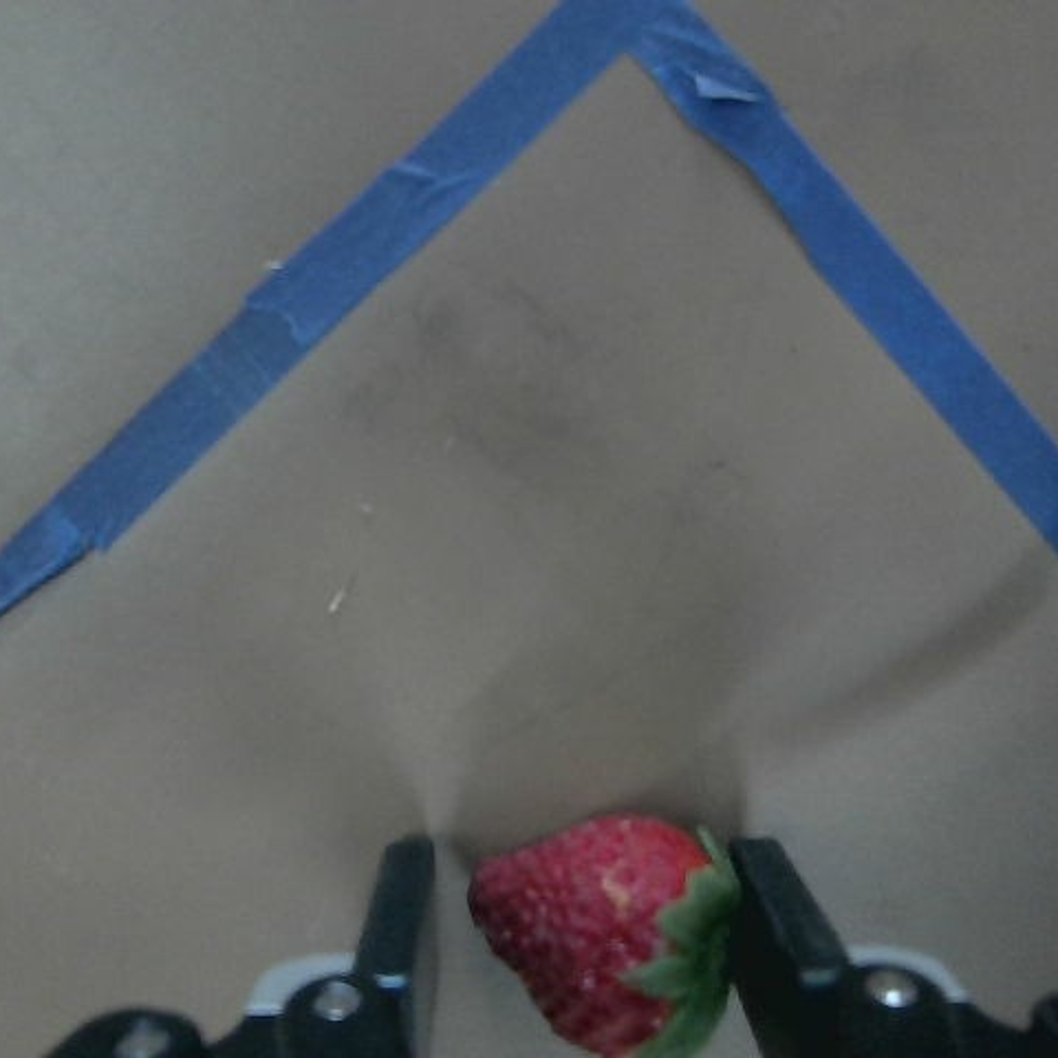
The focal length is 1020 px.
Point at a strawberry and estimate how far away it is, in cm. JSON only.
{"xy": [611, 913], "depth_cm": 13.4}
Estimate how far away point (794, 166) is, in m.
0.136
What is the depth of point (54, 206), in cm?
13.0
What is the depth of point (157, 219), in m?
0.132
